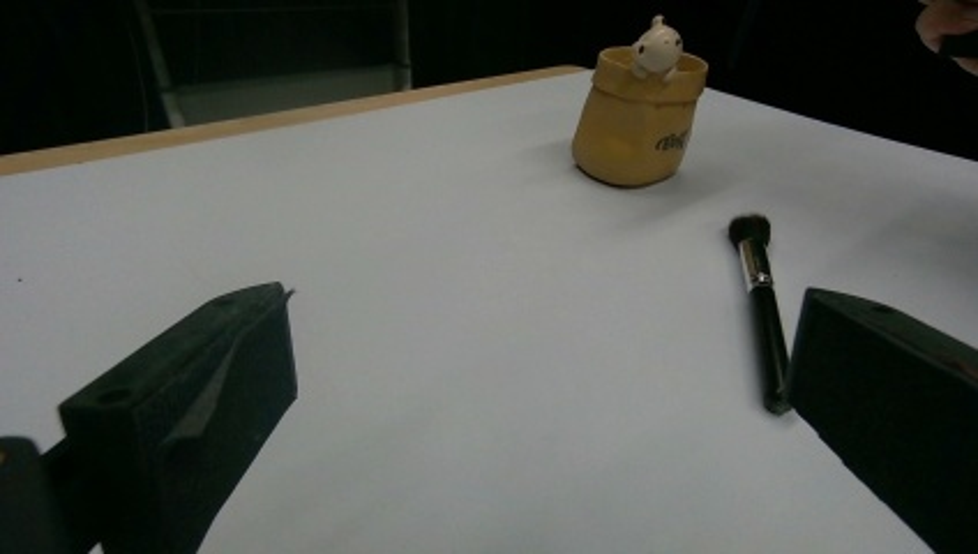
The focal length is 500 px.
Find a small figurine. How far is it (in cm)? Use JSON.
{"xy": [656, 49], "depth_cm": 29.2}
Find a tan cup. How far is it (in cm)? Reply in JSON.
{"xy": [637, 116], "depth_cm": 32.2}
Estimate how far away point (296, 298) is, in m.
0.237
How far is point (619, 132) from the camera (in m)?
0.332
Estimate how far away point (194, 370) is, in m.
0.061
